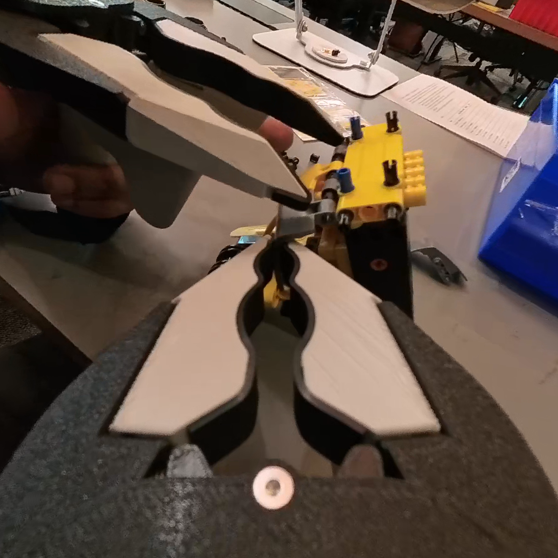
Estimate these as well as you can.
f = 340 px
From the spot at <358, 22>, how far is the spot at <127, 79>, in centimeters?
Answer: around 229.4 cm
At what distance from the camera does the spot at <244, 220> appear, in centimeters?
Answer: around 26.8 cm
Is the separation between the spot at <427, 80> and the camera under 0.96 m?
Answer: yes
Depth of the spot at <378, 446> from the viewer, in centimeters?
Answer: around 6.3 cm
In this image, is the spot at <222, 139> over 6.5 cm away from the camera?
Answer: yes
